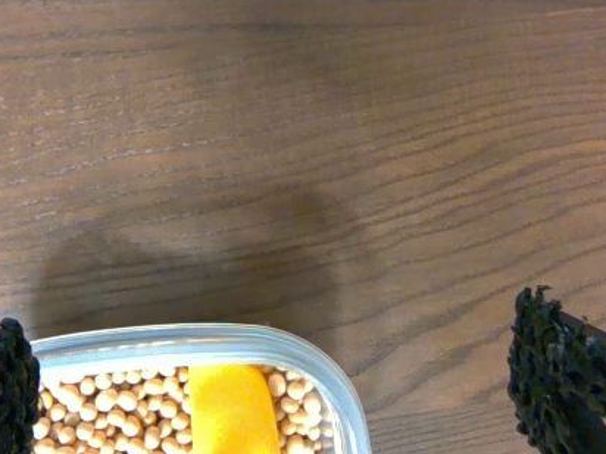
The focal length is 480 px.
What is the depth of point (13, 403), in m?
0.09
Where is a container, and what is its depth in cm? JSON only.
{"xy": [75, 356], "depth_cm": 15.9}
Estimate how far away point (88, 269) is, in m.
0.23
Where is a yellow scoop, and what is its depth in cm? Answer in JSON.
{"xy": [231, 403], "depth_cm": 17.1}
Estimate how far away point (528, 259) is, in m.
0.24
